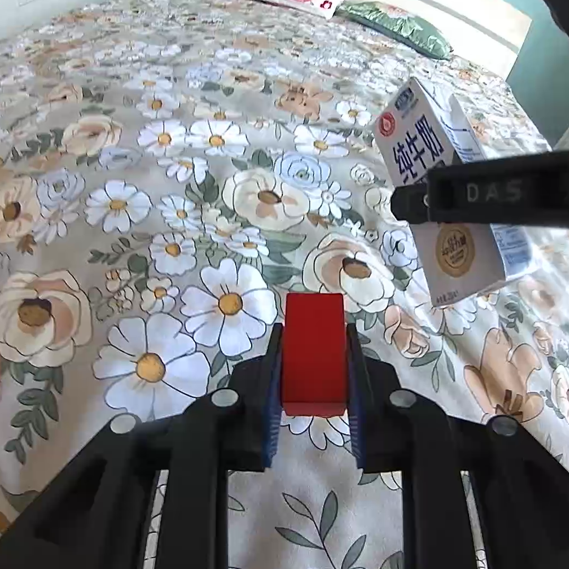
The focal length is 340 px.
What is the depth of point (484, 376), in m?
0.276
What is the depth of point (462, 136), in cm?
16.6
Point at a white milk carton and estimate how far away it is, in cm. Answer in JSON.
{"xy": [464, 260], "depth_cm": 14.5}
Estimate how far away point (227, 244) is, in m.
0.284
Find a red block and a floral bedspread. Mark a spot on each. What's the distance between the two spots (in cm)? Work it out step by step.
Red block: pixel (314, 334), depth: about 10.6 cm
Floral bedspread: pixel (104, 203), depth: about 26.1 cm
Gap in the image plane: about 20.7 cm
Depth gap = 26.1 - 10.6 = 15.5 cm
Total distance = sqrt(gap in the image plane^2 + depth gap^2) = sqrt(20.7^2 + 15.5^2) = 25.9 cm
